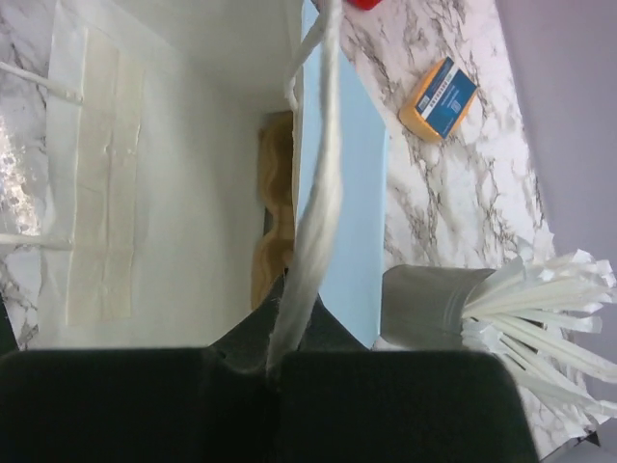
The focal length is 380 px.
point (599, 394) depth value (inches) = 23.9
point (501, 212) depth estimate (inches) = 22.3
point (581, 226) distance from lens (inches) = 22.2
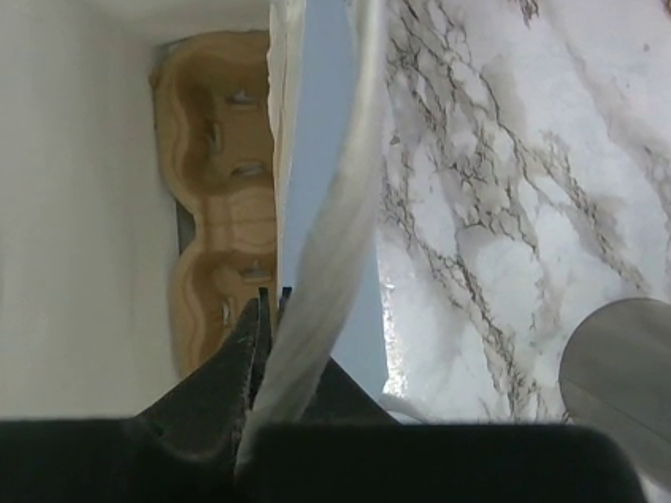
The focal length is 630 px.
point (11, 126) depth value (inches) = 10.1
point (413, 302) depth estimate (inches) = 16.6
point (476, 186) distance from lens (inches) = 16.6
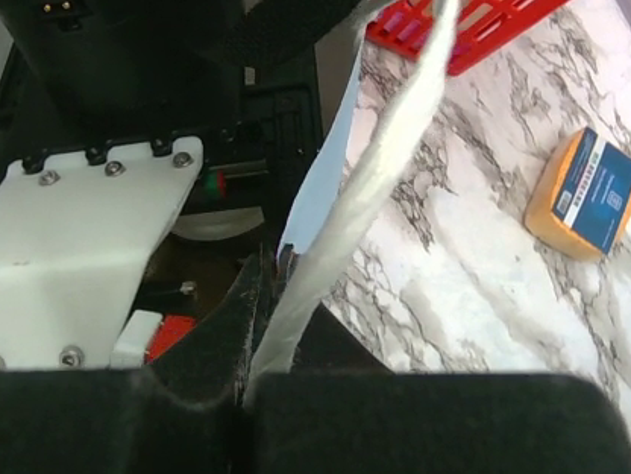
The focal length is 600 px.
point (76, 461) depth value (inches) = 1.3
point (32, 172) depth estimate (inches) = 6.5
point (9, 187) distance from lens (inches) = 6.4
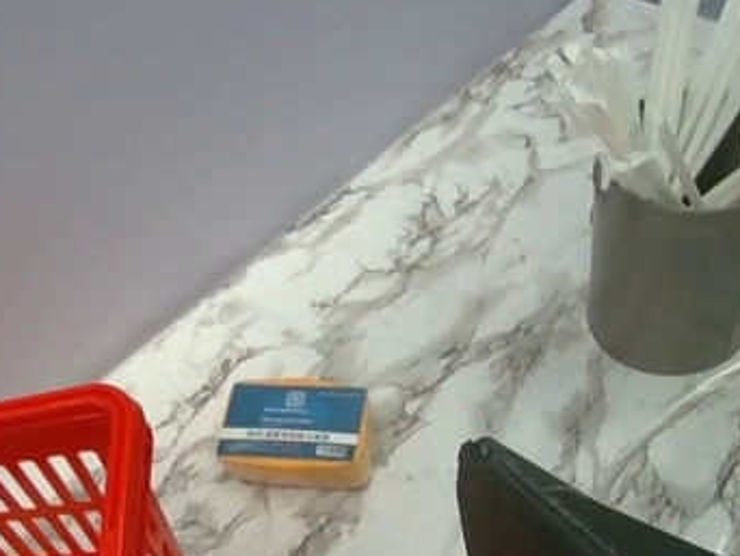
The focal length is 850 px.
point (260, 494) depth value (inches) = 23.3
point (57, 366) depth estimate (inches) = 25.8
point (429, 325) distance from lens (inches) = 26.3
